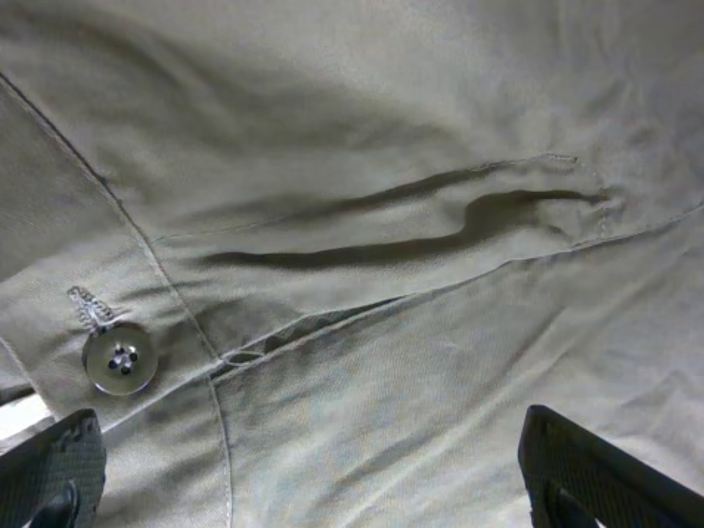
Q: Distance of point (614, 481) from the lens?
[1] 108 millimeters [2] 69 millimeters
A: 2
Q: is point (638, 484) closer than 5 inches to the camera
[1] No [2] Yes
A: 2
